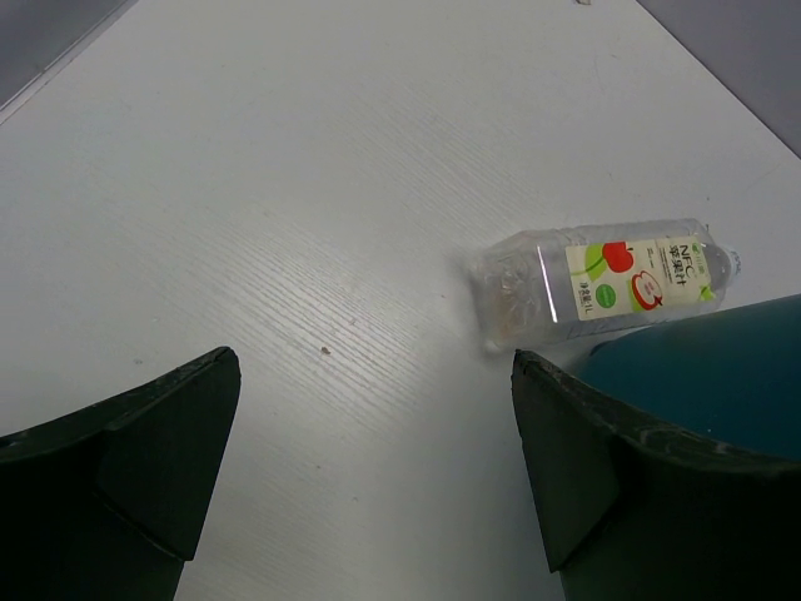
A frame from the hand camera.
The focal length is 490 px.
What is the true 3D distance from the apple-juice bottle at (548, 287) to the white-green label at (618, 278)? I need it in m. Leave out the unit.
0.05

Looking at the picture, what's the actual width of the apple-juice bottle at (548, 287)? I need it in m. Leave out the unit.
0.07

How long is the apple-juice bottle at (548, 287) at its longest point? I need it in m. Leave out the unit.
0.22

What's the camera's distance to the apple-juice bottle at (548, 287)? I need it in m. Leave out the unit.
0.32

